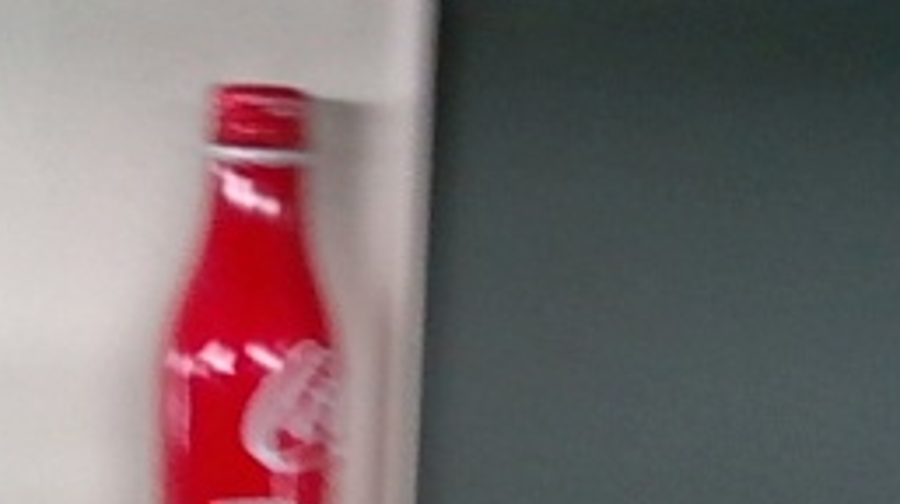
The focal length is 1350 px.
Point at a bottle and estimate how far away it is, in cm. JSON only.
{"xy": [253, 369], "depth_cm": 38.6}
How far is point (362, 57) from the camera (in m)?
0.407
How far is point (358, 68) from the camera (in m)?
0.407
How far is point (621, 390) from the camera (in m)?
0.403
